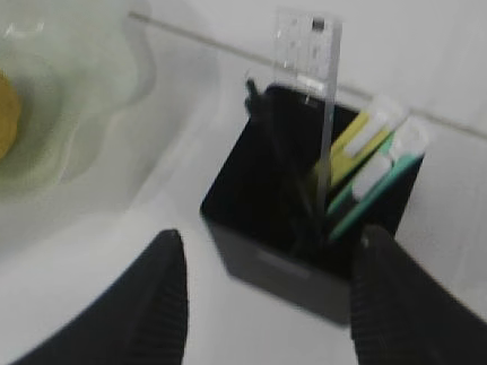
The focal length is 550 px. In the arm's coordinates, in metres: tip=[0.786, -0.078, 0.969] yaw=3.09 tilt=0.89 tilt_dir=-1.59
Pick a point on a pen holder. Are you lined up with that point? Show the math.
Pen holder: at (245, 211)
Where the gripper would land if it went straight down: (279, 339)
Error right in the picture: about -0.014 m
Error up in the picture: about 0.048 m
Picture right, in the arm's axes = (cos(yaw), sin(yaw)) = (cos(3.09), sin(3.09)) = (-0.999, 0.052)
Picture up, in the arm's axes = (-sin(yaw), cos(yaw)) = (-0.052, -0.999)
Move = error right * picture right + error up * picture up = -0.014 * (-0.999, 0.052) + 0.048 * (-0.052, -0.999) = (0.011, -0.049) m
Target = tip + move = (0.786, -0.078) + (0.011, -0.049) = (0.797, -0.127) m
Distance to move = sqrt(0.011^2 + (-0.049)^2) = 0.050 m
Lined up (within 0.02 m)? 0.050 >= 0.02, so no
